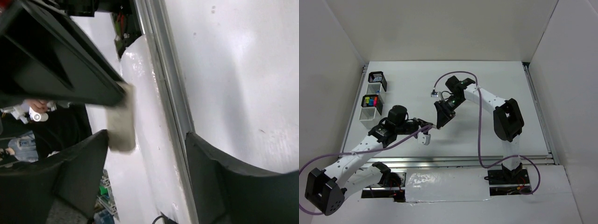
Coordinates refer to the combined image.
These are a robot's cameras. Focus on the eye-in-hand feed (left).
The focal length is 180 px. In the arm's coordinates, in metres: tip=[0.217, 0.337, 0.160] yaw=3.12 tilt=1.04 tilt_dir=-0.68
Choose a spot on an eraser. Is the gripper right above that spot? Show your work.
Eraser: pixel (121, 121)
Spot straight below the gripper: (146, 134)
Gap right in the image ≈ -0.001 m
Gap up in the image ≈ 0.015 m
Image right, in the arm's axes = (cos(yaw), sin(yaw)) = (cos(3.12), sin(3.12)) = (-1.000, 0.022)
Image up, in the arm's axes = (-sin(yaw), cos(yaw)) = (-0.022, -1.000)
Move = gap right × image right + gap up × image up = -0.001 × (-1.000, 0.022) + 0.015 × (-0.022, -1.000) = (0.001, -0.015) m
Target = tip + move = (0.217, 0.337) + (0.001, -0.015) = (0.218, 0.322) m
Distance to move = √(0.001² + (-0.015)²) = 0.015 m
Lined up (within 0.02 m)? 0.015 < 0.02, so yes
